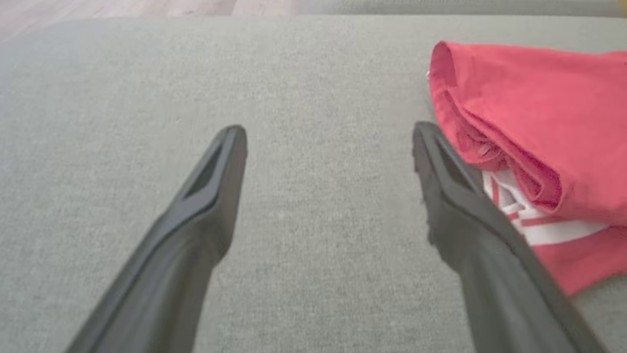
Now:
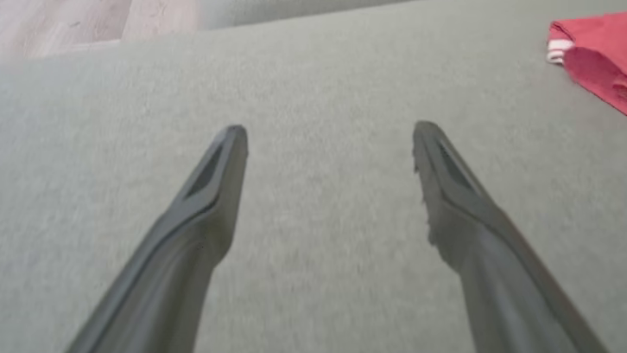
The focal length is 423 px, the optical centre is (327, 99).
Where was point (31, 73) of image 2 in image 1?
[208, 20]
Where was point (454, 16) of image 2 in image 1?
[532, 26]
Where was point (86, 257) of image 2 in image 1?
[270, 117]
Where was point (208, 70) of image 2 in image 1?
[337, 34]
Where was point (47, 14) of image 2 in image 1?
[165, 1]
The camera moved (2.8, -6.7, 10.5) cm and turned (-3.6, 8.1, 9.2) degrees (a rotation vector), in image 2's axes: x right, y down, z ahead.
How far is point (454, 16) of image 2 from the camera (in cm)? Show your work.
Same point in image 1: (532, 26)
Lens distortion: small
With the camera's turn undone = (532, 26) rotated by (3.6, -8.1, -9.2) degrees = (450, -23)
Disparity in y = -23 - 16 = -39 px
Pixels from centre = -23 - 99 = -122 px
Depth = (focal length × move down - pixels from centre × move ahead) / disparity = (423 × (-6.7) - (-122) × 10.5) / (-39) = (-2834.1 - (-1281)) / (-39) = -1553.1 / (-39) = 39.8 cm
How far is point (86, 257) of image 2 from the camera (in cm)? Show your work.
Same point in image 1: (270, 117)
Lens distortion: small
With the camera's turn undone = (270, 117) rotated by (3.6, -8.1, -9.2) degrees = (209, 105)
Disparity in y = 105 - 257 = -152 px
Pixels from centre = 105 - 99 = 6 px
Depth = (focal length × move down - pixels from centre × move ahead) / disparity = (423 × (-6.7) - 6 × 10.5) / (-152) = (-2834.1 - 63) / (-152) = -2897.1 / (-152) = 19.1 cm
